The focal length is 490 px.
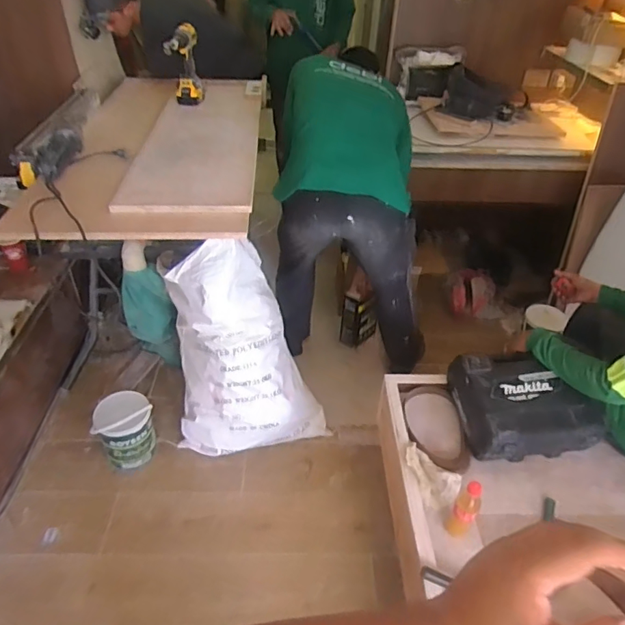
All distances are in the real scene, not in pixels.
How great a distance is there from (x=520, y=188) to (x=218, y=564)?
1716mm

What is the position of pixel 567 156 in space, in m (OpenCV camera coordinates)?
(0.961, -0.587, 1.839)

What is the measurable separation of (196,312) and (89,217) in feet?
1.30

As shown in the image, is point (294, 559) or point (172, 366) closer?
point (294, 559)

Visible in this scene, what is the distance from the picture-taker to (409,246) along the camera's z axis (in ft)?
4.94

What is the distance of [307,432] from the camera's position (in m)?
1.67

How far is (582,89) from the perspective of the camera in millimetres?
1877

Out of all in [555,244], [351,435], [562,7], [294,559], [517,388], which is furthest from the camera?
[555,244]

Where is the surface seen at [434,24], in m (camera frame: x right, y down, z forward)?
(0.516, -1.219, 2.061)

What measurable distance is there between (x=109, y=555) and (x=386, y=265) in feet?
3.83

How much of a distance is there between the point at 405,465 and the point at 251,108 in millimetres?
1326

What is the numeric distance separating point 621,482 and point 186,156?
149.0cm

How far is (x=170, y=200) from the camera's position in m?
1.31

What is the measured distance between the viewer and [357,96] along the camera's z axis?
54.07 inches

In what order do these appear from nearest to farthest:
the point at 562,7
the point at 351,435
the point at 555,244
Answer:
the point at 351,435, the point at 562,7, the point at 555,244

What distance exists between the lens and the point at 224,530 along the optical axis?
58.68 inches

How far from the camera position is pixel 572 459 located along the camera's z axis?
1.30 meters

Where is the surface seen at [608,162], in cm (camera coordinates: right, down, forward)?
(110.9, -56.3, 182.8)

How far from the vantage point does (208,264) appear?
4.617 feet

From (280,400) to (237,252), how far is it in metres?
0.49

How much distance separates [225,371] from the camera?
4.903 feet

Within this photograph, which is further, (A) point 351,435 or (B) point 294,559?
(A) point 351,435

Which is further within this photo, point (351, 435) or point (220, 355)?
point (351, 435)
